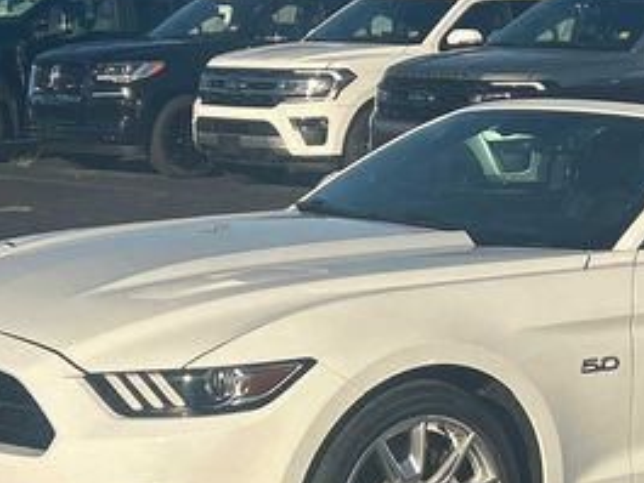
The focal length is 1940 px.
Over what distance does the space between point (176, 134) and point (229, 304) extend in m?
14.3

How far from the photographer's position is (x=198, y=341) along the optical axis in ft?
16.4

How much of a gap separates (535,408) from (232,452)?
923 mm

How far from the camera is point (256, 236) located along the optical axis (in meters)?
6.04

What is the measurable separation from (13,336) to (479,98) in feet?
32.4

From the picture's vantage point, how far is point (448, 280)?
5.37m

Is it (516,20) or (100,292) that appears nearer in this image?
(100,292)

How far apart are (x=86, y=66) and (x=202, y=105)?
1753mm

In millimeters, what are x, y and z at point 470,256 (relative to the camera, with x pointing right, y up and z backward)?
(428, -42, -5610)

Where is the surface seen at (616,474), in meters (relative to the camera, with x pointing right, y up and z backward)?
(0.84, -0.67, -5.54)

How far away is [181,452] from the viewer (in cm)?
490

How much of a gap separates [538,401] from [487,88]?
969 centimetres

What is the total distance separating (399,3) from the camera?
61.1 ft

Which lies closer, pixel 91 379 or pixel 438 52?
pixel 91 379

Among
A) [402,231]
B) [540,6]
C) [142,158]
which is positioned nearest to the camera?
[402,231]

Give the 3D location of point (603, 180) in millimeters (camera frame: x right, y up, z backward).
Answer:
(889, 192, -6096)

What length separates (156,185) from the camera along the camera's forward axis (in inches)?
729

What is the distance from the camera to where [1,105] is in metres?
21.5

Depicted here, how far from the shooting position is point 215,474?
4902 millimetres

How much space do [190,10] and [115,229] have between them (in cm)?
1449

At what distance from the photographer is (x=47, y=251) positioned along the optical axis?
5.94 meters

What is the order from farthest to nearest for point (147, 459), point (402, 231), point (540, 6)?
point (540, 6) > point (402, 231) > point (147, 459)
